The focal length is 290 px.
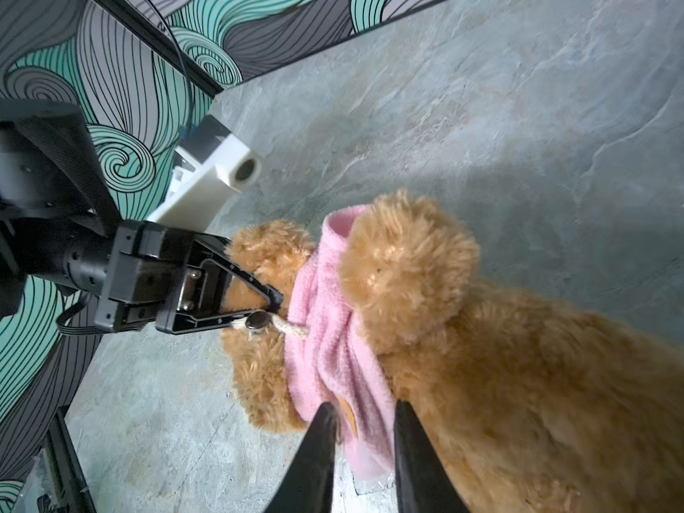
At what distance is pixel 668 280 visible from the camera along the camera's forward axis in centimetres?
14.9

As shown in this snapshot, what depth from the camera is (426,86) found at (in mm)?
310

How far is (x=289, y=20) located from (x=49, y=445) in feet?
2.79

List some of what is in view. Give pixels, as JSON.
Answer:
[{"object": "pale cord", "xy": [291, 329]}]

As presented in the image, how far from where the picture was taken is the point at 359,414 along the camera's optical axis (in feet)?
0.37

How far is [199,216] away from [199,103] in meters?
0.66

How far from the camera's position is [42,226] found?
209 mm

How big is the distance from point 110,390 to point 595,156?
71.6 cm

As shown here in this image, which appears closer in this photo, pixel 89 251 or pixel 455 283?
pixel 455 283

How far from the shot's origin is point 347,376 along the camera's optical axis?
119mm

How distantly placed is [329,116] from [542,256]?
320 mm

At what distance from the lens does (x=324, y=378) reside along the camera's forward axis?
12.6 centimetres

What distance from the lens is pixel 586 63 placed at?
21.4cm

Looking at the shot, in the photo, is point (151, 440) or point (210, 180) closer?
point (210, 180)

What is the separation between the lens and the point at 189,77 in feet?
2.34

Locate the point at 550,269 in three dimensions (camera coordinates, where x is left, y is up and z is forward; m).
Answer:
(-0.141, -0.008, 0.185)

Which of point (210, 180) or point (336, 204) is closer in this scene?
point (210, 180)

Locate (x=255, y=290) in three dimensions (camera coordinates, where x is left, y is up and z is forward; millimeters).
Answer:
(59, -22, 206)
